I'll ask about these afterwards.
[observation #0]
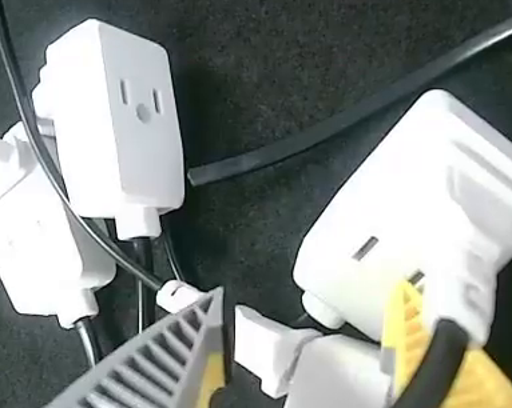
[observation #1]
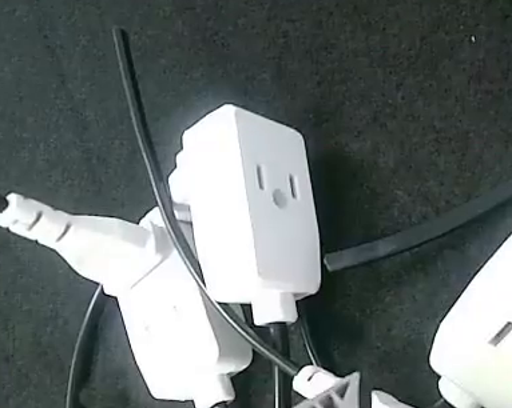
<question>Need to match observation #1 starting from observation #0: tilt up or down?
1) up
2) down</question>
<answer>1</answer>
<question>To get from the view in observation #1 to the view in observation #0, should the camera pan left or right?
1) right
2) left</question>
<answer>1</answer>
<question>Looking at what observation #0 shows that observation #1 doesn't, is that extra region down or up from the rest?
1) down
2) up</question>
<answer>1</answer>
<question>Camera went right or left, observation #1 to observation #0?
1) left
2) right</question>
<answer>2</answer>
